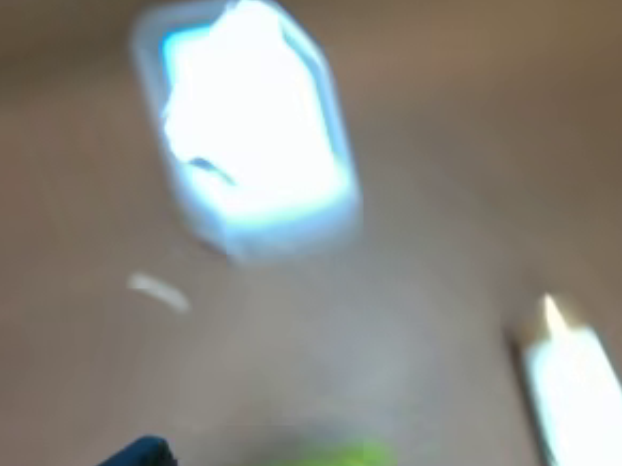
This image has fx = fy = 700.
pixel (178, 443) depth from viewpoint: 42.1 centimeters
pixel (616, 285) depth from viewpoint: 44.6 centimeters
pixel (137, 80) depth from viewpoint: 49.2 centimeters
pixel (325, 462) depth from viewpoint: 41.6 centimeters
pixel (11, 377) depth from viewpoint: 43.4 centimeters
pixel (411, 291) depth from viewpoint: 44.7 centimeters
